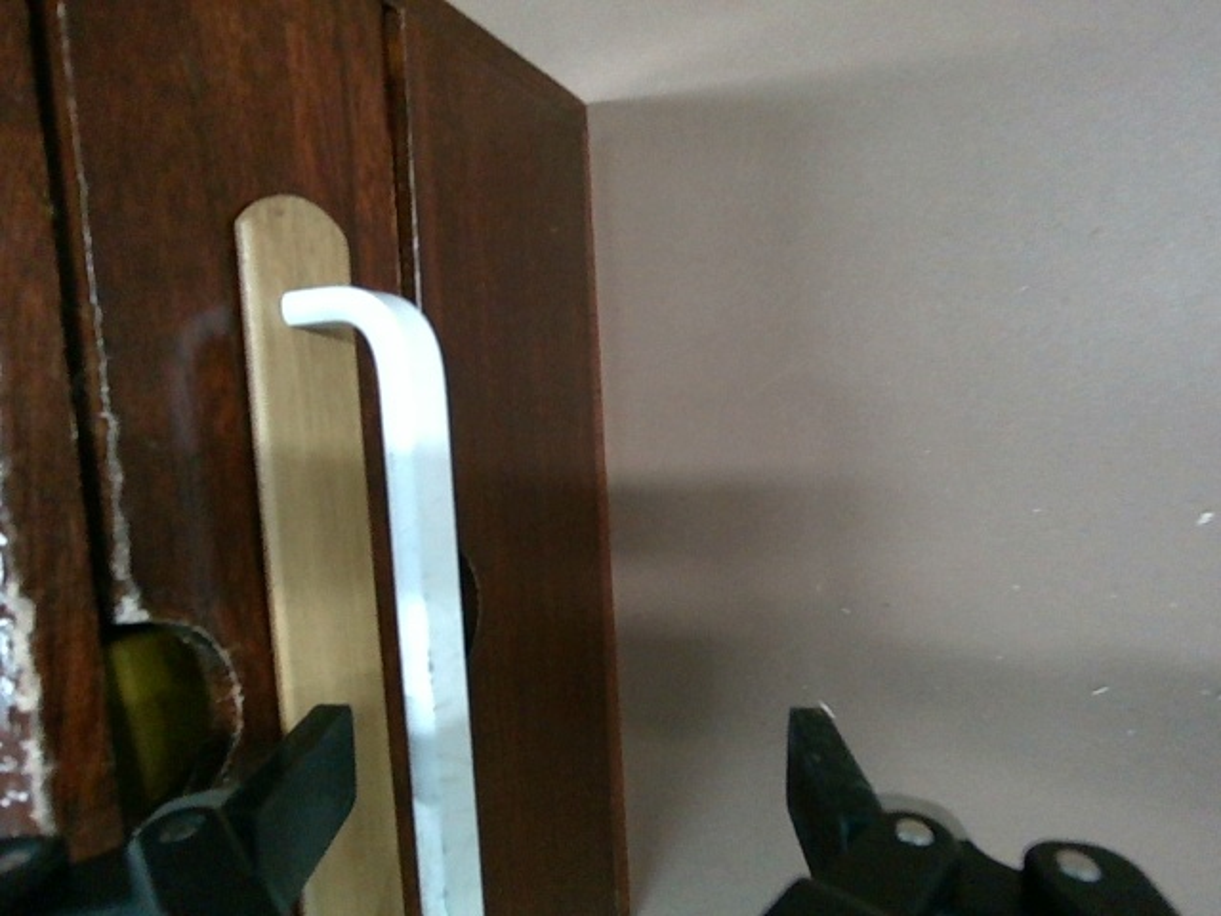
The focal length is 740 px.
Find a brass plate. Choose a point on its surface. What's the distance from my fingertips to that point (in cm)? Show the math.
Where the fingertips would meet: at (570, 745), depth ≈ 16.4 cm
Brass plate: at (304, 535), depth ≈ 14.6 cm
Ahead = object depth - fingertip depth = 14.6 - 16.4 = -1.8 cm
Right of the fingertips ≈ -5.1 cm
Down from the fingertips ≈ -4.9 cm
Total distance = √(ahead² + right² + down²) = √((-1.8)² + (-5.1)² + (-4.9)²) = 7.3 cm
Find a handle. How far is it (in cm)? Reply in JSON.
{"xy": [424, 630], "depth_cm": 14.2}
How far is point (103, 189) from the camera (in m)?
0.120
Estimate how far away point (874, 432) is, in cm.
25.4
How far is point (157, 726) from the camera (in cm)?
12.8
